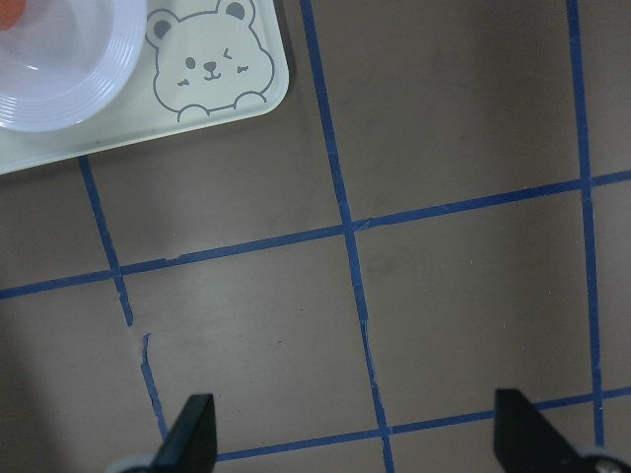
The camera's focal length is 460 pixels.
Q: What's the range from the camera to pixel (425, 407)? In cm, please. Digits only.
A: 50.9
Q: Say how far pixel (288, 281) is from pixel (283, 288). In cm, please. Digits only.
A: 0.9
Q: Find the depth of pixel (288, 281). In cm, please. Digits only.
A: 47.7
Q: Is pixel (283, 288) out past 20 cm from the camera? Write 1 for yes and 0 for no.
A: 1
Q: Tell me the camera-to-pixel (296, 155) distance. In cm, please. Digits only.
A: 44.7
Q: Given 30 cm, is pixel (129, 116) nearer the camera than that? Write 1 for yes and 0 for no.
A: 0
